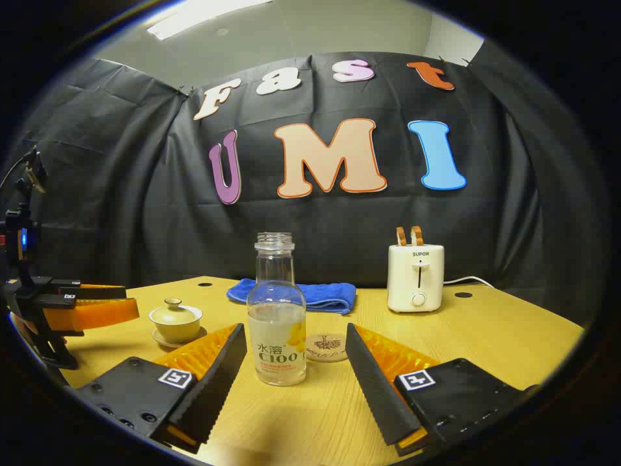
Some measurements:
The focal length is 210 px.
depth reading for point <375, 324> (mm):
343
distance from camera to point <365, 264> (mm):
629
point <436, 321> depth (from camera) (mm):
308
